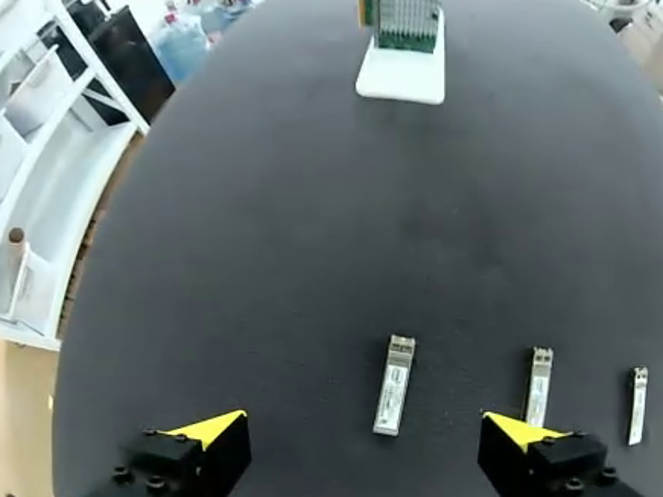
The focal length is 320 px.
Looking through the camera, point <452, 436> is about 150 mm away.
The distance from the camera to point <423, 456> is 147 mm.
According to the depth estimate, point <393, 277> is 196 mm from the camera.
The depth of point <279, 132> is 265 mm.
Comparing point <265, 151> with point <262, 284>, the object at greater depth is point <265, 151>.
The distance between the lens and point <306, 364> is 180 mm.
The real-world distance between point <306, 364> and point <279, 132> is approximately 192 mm.
